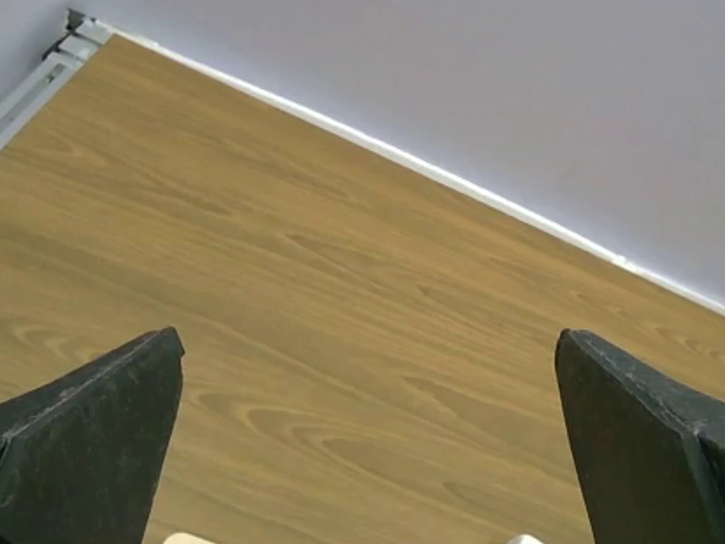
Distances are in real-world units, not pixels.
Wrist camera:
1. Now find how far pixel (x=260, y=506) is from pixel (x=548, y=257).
Roughly 38.3 centimeters
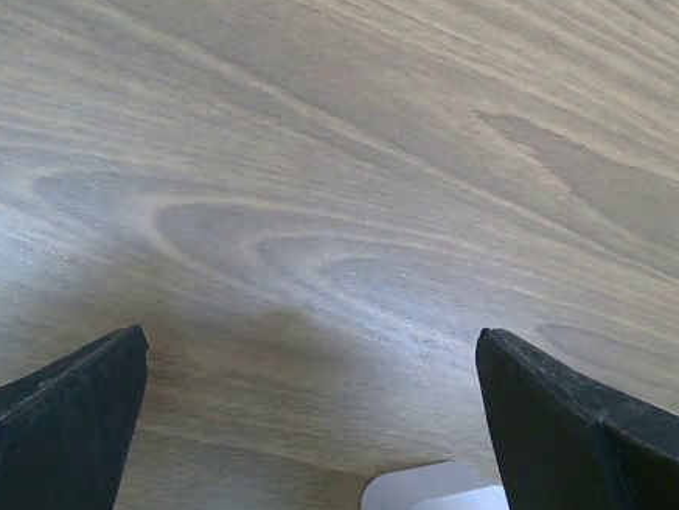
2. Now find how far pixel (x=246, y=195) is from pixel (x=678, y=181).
Roughly 19.9 centimeters
